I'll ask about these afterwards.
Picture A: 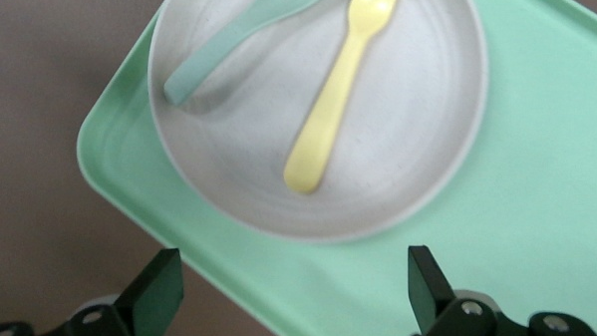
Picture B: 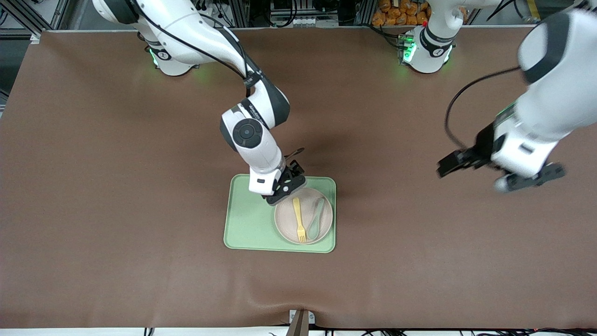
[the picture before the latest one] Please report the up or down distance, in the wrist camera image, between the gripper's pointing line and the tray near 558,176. up: 1.6 centimetres
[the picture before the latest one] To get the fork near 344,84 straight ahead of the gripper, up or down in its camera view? up
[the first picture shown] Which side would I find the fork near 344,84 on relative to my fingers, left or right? right
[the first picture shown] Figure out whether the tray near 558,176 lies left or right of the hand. right
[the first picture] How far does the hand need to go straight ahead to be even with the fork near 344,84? around 8.7 centimetres
